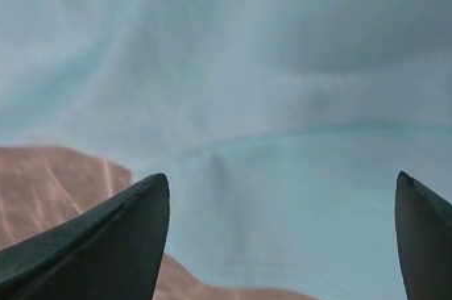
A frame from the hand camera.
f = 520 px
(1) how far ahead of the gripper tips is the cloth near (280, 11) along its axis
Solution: 5.6 cm
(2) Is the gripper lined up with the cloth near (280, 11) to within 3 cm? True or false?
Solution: true
